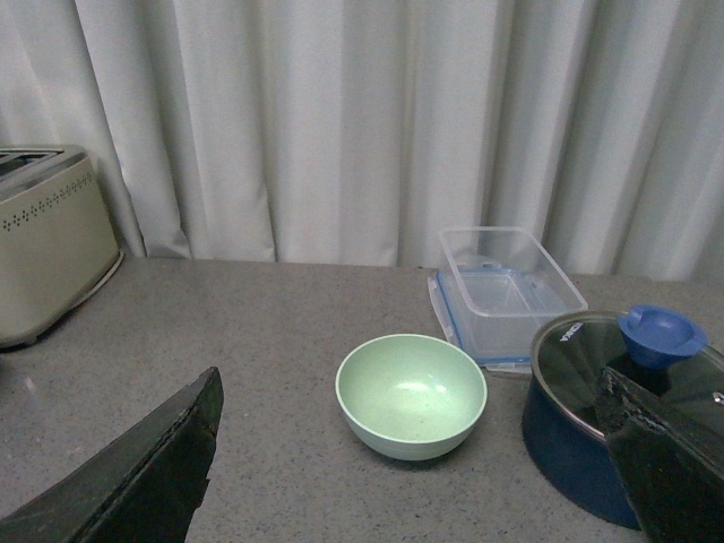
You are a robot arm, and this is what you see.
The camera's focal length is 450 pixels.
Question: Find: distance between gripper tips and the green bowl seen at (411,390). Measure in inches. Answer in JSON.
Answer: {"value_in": 14.7}

